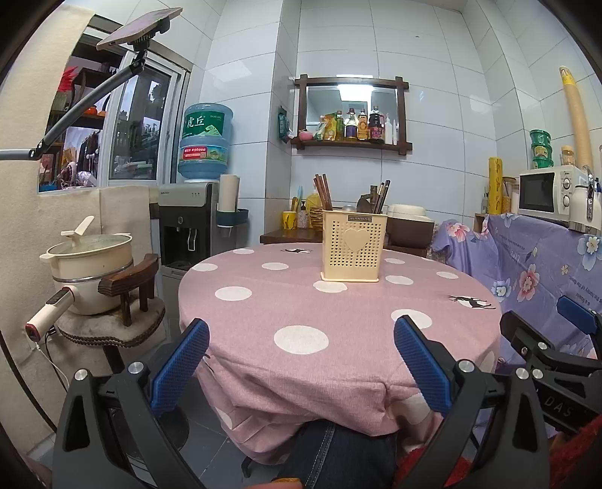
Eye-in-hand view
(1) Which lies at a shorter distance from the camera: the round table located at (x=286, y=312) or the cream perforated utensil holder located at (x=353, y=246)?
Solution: The round table
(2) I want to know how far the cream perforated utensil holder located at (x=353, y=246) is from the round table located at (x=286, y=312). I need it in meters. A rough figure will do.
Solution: 0.22 meters
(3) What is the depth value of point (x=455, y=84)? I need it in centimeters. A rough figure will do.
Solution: 102 centimeters
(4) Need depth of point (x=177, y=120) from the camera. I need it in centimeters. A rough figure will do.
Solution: 100 centimeters
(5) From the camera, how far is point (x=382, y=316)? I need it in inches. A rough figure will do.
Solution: 14 inches
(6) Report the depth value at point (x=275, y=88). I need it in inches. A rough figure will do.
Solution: 41 inches
